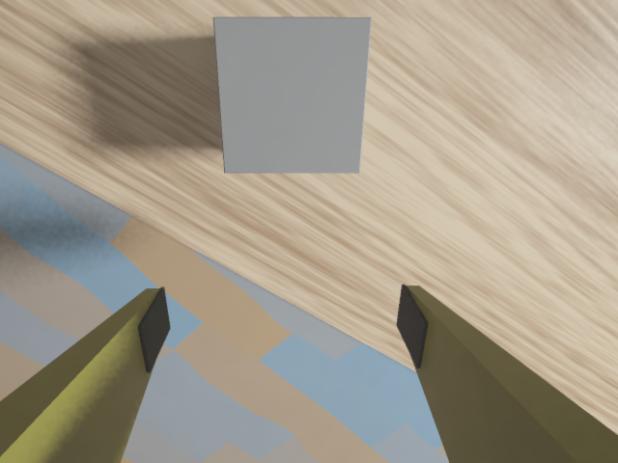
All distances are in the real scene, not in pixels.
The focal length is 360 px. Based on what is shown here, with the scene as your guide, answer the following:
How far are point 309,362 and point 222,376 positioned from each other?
0.058 m

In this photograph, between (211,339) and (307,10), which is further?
(211,339)

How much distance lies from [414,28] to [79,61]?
14.9cm

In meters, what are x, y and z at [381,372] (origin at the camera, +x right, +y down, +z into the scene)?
(0.047, 0.092, 0.237)

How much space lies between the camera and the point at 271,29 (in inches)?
4.44

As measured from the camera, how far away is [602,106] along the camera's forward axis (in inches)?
6.95

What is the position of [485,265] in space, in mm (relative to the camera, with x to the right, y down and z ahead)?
(98, 19, 207)

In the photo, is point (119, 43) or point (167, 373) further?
point (167, 373)

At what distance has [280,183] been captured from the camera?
183 millimetres

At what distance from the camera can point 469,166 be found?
0.184m

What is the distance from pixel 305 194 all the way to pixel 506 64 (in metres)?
0.108

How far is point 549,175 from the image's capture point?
0.188 meters

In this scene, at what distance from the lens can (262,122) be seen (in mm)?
124

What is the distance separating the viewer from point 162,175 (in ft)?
0.585

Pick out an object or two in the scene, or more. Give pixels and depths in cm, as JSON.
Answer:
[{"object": "block", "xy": [292, 93], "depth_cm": 12.0}]

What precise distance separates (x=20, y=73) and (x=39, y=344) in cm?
15.9

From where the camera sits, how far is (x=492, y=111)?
0.175 metres

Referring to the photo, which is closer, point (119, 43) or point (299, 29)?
point (299, 29)
